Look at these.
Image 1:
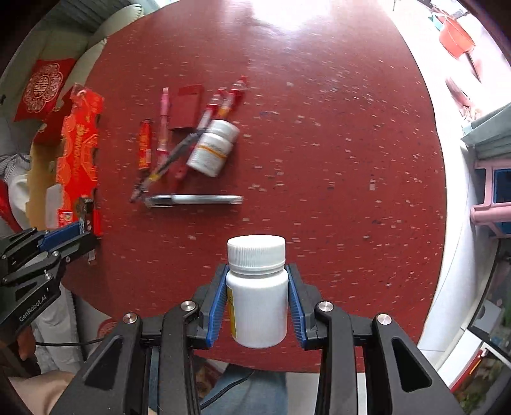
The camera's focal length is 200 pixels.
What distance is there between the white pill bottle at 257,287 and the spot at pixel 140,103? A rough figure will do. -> Roughly 33 cm
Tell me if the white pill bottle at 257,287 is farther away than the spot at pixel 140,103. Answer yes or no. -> No
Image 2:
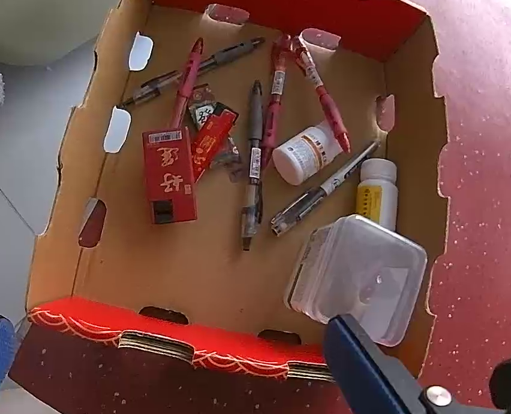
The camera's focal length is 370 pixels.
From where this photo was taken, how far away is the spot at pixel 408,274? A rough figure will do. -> Roughly 23 cm
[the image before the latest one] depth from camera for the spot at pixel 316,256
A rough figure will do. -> Roughly 20 cm
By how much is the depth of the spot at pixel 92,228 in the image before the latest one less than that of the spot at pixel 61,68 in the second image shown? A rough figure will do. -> 58 cm
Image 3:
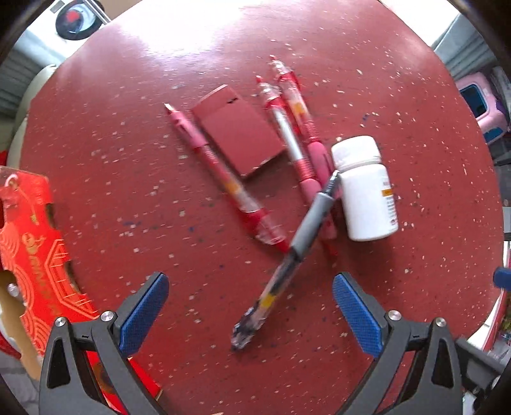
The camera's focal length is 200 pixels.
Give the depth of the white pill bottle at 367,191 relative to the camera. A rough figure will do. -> Roughly 9 cm
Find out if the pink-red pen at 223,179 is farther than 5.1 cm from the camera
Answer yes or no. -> Yes
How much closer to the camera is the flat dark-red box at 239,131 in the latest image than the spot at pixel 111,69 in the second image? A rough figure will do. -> 12 cm
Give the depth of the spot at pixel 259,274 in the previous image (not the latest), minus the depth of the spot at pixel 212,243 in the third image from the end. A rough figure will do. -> 6 cm
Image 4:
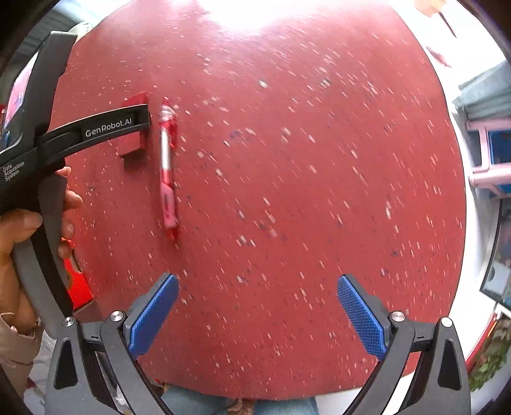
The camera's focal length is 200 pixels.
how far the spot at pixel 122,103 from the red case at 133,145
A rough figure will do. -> Roughly 7 cm
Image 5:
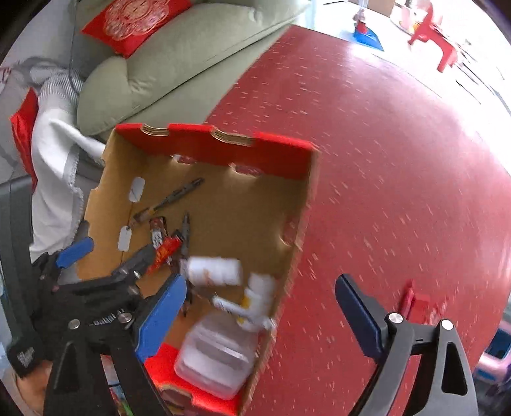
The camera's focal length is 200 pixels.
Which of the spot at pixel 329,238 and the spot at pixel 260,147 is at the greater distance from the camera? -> The spot at pixel 329,238
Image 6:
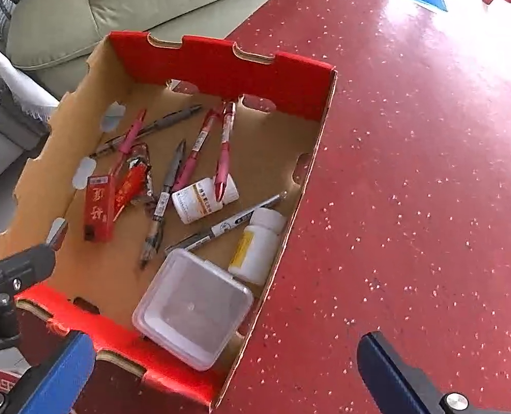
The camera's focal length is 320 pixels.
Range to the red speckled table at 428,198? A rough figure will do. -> Roughly 31 cm
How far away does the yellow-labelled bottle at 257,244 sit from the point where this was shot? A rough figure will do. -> Roughly 27 cm
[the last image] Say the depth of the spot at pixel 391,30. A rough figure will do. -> Roughly 38 cm
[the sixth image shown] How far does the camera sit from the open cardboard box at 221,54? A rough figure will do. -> Roughly 28 cm
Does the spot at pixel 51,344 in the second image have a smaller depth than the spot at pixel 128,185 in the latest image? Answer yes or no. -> Yes
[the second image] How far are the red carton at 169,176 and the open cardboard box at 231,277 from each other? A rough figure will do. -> Roughly 9 cm
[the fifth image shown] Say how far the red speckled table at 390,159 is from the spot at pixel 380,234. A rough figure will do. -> Roughly 11 cm
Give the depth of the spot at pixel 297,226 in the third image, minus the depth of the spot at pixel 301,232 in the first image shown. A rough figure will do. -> -9 cm
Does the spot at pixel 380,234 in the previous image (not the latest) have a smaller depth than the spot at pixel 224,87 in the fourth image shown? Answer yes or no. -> No
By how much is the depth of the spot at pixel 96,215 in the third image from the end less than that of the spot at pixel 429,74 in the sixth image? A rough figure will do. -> 17 cm
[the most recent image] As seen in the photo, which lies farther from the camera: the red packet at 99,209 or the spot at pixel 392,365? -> The red packet at 99,209
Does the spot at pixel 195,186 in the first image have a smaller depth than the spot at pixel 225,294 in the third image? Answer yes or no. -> No
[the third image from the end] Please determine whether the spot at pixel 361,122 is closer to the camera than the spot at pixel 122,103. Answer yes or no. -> Yes
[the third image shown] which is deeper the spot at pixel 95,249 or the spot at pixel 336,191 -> The spot at pixel 95,249
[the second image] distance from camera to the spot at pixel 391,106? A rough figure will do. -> Roughly 34 cm
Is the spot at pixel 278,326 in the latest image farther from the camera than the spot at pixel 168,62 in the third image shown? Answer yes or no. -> Yes
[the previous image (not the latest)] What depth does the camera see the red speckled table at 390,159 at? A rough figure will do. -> Roughly 24 cm
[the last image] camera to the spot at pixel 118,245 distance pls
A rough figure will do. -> Roughly 31 cm
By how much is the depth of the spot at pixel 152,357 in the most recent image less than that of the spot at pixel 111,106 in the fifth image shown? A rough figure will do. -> 24 cm
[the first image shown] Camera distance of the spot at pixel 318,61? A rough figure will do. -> Roughly 20 cm
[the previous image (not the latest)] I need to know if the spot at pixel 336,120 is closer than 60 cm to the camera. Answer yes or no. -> Yes
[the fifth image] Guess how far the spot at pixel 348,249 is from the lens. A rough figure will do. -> Roughly 23 cm
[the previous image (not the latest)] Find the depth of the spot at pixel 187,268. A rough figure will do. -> Roughly 24 cm
